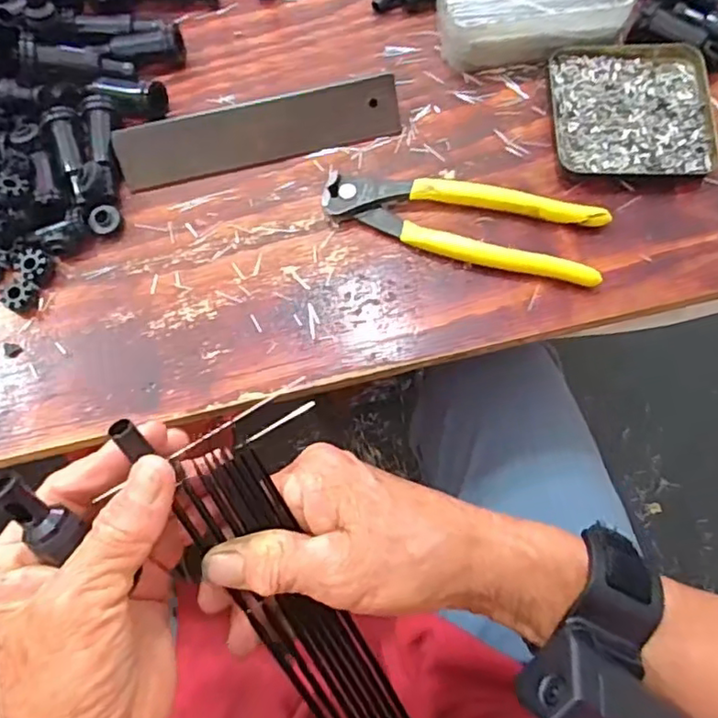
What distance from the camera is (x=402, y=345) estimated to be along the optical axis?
0.36 metres

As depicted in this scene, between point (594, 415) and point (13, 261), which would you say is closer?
point (13, 261)

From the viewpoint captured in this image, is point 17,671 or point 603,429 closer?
point 17,671

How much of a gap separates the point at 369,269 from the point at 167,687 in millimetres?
237

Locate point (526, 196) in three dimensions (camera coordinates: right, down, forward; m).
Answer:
(0.100, -0.097, 0.365)

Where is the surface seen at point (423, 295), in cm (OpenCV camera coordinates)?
(3.8, -3.8, 36.4)

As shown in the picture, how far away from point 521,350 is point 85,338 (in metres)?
0.31

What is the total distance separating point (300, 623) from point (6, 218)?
0.28 meters

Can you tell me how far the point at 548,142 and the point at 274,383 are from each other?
0.23 metres

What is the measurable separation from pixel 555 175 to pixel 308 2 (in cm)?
21.6

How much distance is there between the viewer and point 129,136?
14.91 inches

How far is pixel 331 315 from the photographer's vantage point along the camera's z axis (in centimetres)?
36.0

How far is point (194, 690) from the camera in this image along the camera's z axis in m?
0.49

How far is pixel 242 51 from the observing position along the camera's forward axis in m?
0.42

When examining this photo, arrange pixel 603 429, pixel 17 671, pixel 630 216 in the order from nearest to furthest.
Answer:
pixel 17 671 → pixel 630 216 → pixel 603 429

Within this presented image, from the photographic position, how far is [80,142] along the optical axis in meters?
0.39

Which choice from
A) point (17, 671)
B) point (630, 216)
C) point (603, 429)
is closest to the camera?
point (17, 671)

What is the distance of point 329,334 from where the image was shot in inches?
13.99

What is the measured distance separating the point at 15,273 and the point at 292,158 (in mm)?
181

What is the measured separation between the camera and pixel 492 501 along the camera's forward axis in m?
0.44

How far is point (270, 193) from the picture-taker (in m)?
0.39

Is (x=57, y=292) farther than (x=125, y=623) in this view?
Yes

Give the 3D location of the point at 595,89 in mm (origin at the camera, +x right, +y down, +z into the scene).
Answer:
(149, -169, 387)
